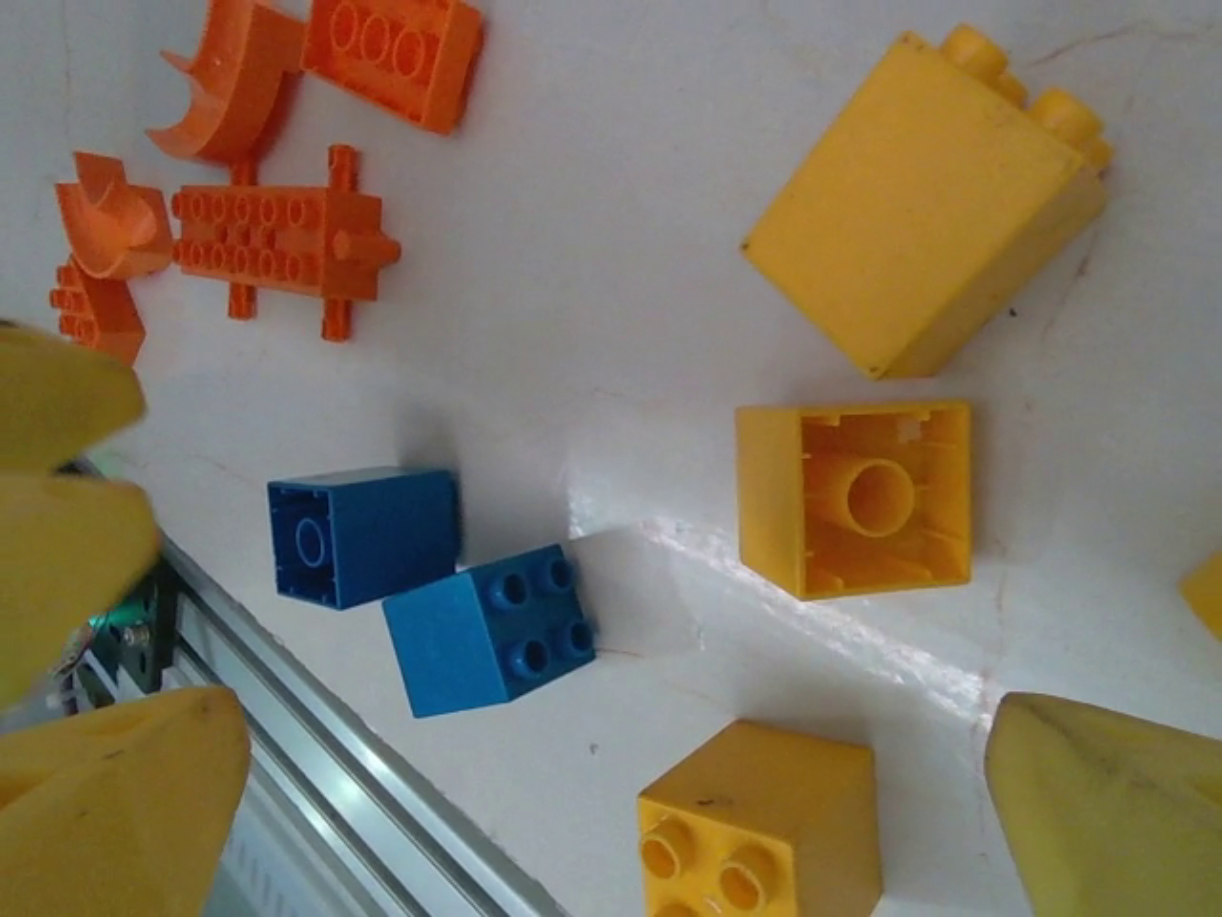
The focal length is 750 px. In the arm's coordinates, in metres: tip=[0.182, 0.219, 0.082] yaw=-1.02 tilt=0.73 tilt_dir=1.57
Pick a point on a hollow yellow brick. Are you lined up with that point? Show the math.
Hollow yellow brick: pixel (854, 497)
Where the gripper would land if it went straight down: (835, 595)
Offset right in the picture ≈ 0.010 m
Offset up in the picture ≈ 0.023 m
Picture right, in the arm's axes = (cos(yaw), sin(yaw)) = (cos(-1.02), sin(-1.02)) = (0.523, -0.852)
Picture up, in the arm's axes = (-sin(yaw), cos(yaw)) = (0.852, 0.523)
Move = offset right · picture right + offset up · picture up = 0.010 · (0.523, -0.852) + 0.023 · (0.852, 0.523) = (0.025, 0.004) m
Goal = tip + move = (0.182, 0.219) + (0.025, 0.004) = (0.207, 0.223) m
Length of the move = √(0.025² + 0.004²) = 0.025 m
Lined up (within 0.02 m)? 0.025 ≥ 0.02, so no
